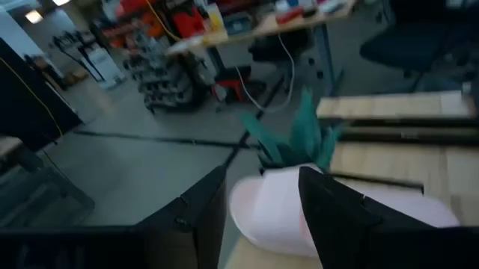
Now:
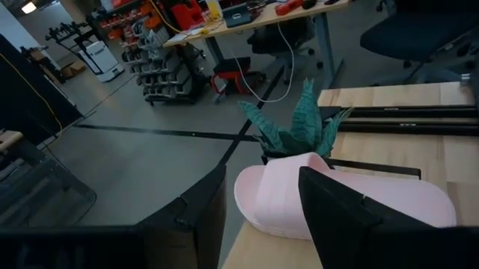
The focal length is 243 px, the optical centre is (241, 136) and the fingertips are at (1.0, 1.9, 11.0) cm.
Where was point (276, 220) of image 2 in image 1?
[272, 235]
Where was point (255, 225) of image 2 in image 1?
[251, 240]
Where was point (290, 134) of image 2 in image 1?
[289, 145]
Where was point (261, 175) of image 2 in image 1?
[258, 188]
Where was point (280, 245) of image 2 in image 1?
[277, 260]
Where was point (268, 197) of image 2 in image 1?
[264, 212]
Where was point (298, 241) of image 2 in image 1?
[295, 257]
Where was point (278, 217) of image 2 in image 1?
[275, 232]
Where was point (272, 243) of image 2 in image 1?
[270, 258]
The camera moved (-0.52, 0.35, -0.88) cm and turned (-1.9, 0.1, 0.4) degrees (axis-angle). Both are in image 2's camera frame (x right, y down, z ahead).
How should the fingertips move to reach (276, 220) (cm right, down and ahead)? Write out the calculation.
Same point in image 1: (272, 235)
Lens distortion: small
Without the rotation = (272, 235) rotated by (1.9, -0.1, -0.4) degrees = (272, 225)
Disparity in y = 225 - 220 = 5 px, too small to triangulate
Estimated depth: about 27.8 cm
Right of the camera = (x - centre x) * depth / focal length = (276 - 241) * 27.8 / 243 = 4.0 cm
Down from the camera = (y - centre y) * depth / focal length = (220 - 136) * 27.8 / 243 = 9.6 cm
Offset = (right, down, depth) - fingertips = (4.0, 9.6, 27.8) - (1.0, 1.9, 11.0) = (3.0, 7.7, 16.8) cm
Would closing now pinch that exact spot? no
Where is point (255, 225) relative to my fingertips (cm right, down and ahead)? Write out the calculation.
Same point in image 1: (251, 240)
Lens distortion: small
Without the rotation = (251, 240) rotated by (1.9, -0.1, -0.4) degrees = (251, 231)
Disparity in y = 231 - 225 = 6 px, too small to triangulate
Estimated depth: about 30.7 cm
Right of the camera = (x - centre x) * depth / focal length = (255 - 241) * 30.7 / 243 = 1.8 cm
Down from the camera = (y - centre y) * depth / focal length = (225 - 136) * 30.7 / 243 = 11.2 cm
Offset = (right, down, depth) - fingertips = (1.8, 11.2, 30.7) - (1.0, 1.9, 11.0) = (0.8, 9.3, 19.7) cm
Would closing now pinch that exact spot? no
